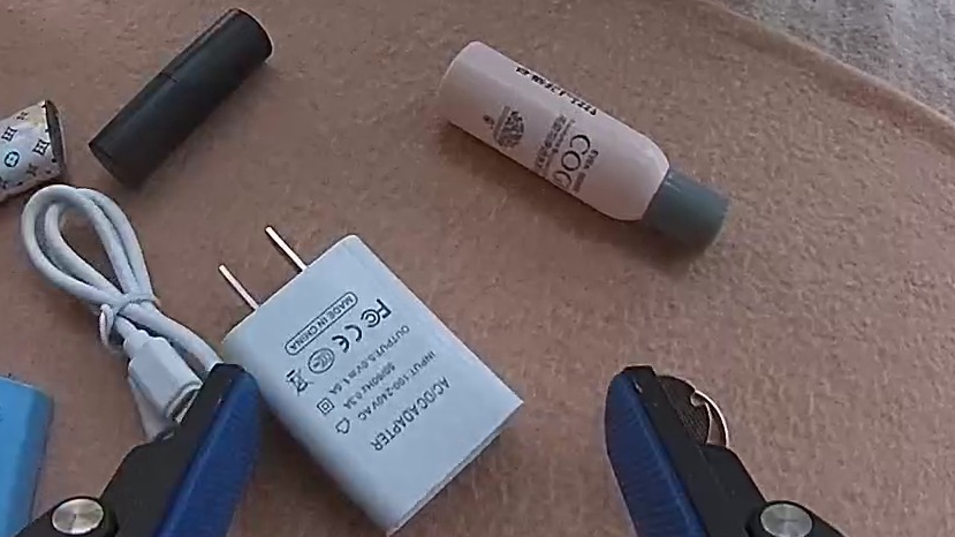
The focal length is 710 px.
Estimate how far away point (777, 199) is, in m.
0.17
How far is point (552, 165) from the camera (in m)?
0.16
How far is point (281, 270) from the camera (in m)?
0.16
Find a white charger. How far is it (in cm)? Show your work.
Pixel: (358, 369)
Edges: (281, 287), (458, 472)
Apparent span = √((458 − 281)² + (472 − 287)²) = 256 px
Physical span ≈ 4.6 cm
Distance from the camera = focal length × physical span / apparent span = 710 × 4.6 / 256 = 12.8 cm
